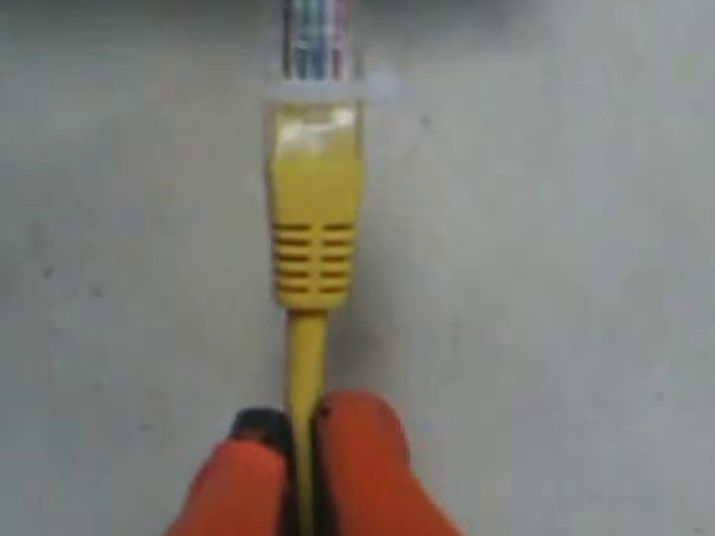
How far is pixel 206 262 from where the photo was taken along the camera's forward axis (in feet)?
0.494

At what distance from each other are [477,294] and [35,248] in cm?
7.3

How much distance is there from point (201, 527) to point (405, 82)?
89 mm

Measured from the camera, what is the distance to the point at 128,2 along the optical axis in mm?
145

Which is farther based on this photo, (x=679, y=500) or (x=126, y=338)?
(x=679, y=500)

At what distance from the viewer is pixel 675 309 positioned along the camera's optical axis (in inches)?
6.58

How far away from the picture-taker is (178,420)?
15.2 centimetres

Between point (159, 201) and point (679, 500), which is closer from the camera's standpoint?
point (159, 201)

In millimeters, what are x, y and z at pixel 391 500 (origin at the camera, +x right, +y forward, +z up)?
(3, 93, -22)

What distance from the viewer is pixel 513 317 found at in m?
0.161

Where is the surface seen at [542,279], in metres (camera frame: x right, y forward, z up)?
(0.031, 0.162, -0.002)

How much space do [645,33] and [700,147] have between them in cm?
2.2

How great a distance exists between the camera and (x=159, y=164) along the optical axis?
0.148 meters

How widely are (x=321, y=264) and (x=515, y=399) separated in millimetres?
63

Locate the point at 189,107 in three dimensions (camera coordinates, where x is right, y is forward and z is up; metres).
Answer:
(-0.027, 0.148, 0.026)

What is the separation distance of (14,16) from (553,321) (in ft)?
0.331

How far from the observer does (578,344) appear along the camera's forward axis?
0.164m

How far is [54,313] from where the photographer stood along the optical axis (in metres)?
0.147

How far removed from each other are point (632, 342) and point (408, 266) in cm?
4.1

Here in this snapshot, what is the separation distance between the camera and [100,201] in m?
0.147
